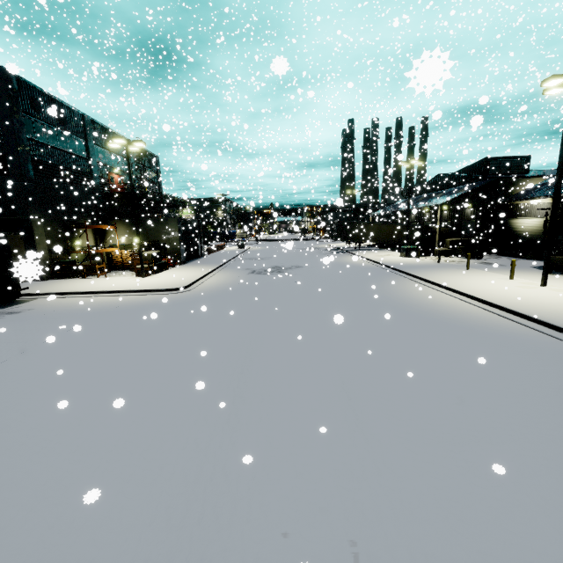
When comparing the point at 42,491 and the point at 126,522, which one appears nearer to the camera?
the point at 126,522

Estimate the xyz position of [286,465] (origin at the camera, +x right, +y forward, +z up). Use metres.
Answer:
(0.08, 4.49, -2.94)

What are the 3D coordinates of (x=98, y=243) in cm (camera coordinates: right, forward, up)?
(-1883, 2891, 393)

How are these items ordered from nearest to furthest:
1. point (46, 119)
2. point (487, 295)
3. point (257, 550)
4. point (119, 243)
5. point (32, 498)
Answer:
point (257, 550) < point (32, 498) < point (487, 295) < point (46, 119) < point (119, 243)

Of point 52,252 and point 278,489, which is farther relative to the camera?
point 52,252

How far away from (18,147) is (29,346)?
18760 millimetres

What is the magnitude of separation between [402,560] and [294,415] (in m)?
2.78

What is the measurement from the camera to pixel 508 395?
20.2ft

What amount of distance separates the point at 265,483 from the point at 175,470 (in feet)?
4.83

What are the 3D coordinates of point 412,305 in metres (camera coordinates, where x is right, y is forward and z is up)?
(6.08, 13.10, -1.13)

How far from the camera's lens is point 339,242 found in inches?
2579

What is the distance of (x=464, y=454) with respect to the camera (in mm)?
4613

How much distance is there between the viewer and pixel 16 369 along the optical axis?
8078mm

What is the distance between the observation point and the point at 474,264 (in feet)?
79.9

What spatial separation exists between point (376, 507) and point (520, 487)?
214 cm

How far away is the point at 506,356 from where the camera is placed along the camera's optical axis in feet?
25.9

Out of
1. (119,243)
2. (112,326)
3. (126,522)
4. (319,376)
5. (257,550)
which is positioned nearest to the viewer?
(257,550)

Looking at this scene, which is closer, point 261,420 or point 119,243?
point 261,420

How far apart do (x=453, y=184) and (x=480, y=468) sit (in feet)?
133

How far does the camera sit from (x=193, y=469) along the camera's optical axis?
14.7 feet

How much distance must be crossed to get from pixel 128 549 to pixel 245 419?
255 cm

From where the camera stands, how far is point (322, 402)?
20.0ft

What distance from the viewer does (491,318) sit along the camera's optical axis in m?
11.0
